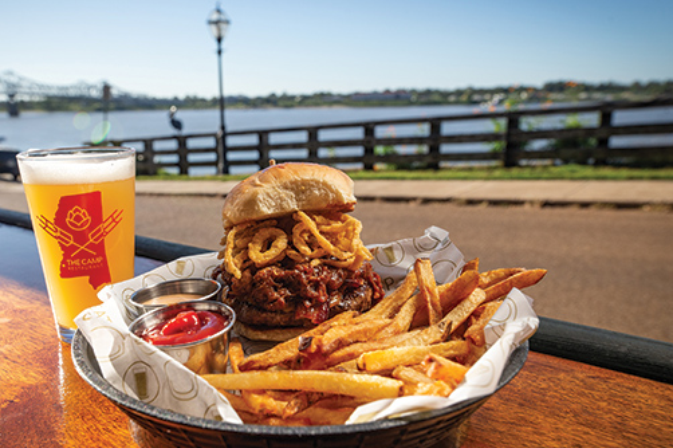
depth reading for the spot at pixel (111, 276)	466 mm.
depth reading for the spot at pixel (270, 314)	500 mm.
depth reading for the pint glass at (81, 223)	436 mm.
depth reading for the burger at (294, 251)	506 mm.
depth reading for the spot at pixel (646, 357)	384 mm.
depth reading for the spot at pixel (55, 226)	434 mm.
